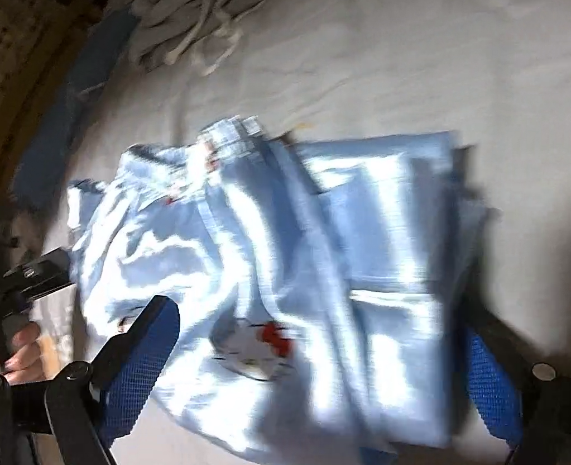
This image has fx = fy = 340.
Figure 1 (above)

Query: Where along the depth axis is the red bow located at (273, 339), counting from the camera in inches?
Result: 4.4
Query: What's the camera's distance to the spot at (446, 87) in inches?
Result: 5.0
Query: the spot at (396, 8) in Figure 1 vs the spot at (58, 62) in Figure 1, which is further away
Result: spot at (58, 62) in Figure 1
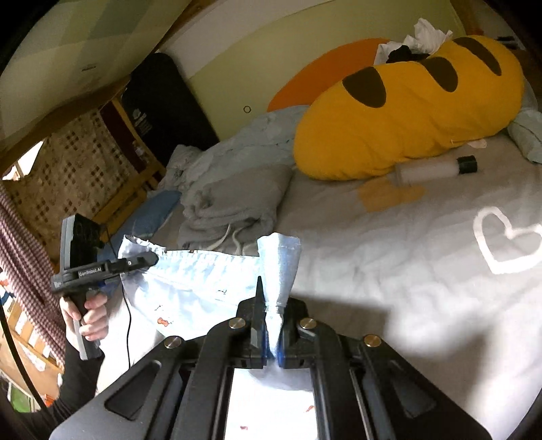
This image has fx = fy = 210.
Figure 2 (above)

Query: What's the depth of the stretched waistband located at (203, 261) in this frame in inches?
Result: 9.4
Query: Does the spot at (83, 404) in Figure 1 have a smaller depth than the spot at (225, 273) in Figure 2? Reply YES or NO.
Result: YES
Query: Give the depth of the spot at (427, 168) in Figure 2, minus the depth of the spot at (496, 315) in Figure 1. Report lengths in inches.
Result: 8.0
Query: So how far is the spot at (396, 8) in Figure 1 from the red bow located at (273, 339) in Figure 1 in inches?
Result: 7.4
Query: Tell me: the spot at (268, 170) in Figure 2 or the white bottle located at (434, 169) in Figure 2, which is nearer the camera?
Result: white bottle located at (434, 169) in Figure 2
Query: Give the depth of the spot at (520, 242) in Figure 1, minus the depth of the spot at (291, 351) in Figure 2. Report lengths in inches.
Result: 1.0
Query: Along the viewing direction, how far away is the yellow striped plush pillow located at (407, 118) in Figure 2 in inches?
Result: 10.9
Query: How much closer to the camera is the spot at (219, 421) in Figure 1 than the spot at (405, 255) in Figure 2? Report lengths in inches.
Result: 4.7
